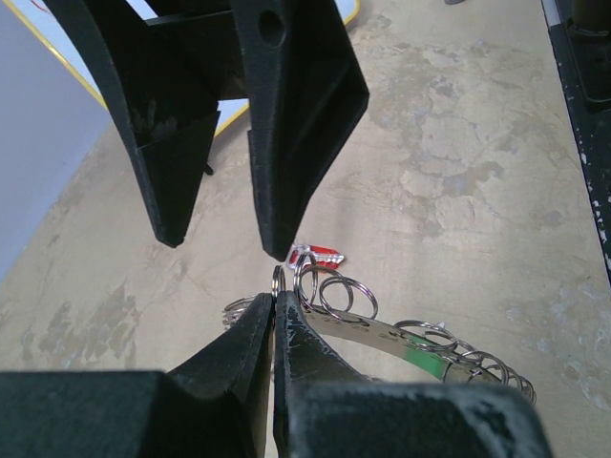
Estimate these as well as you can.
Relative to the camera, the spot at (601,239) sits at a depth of 25.9 centimeters.
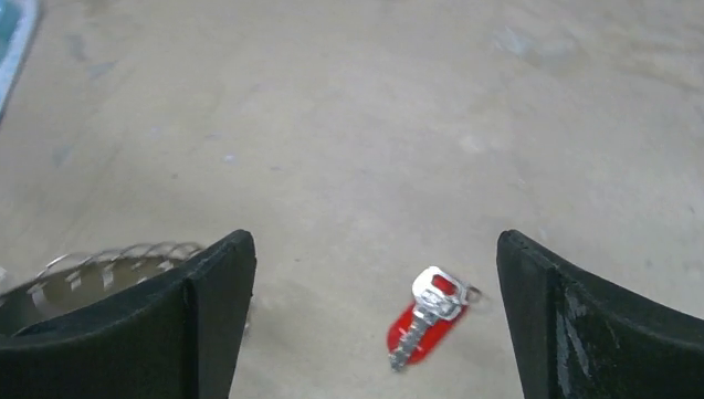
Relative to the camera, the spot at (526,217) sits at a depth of 22.8 centimeters.
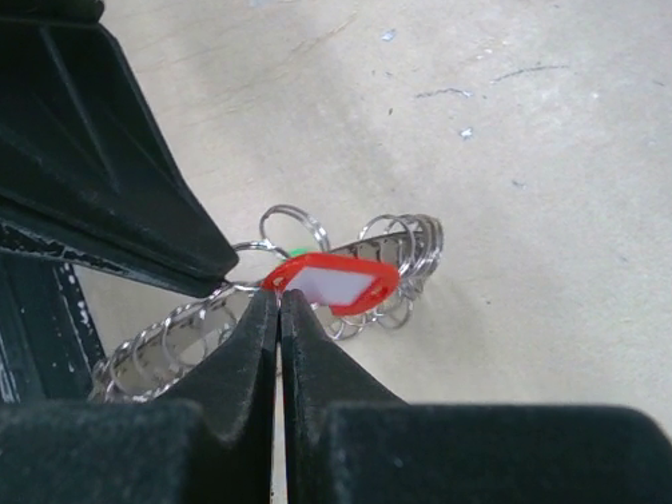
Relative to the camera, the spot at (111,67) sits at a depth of 15.9 centimeters.
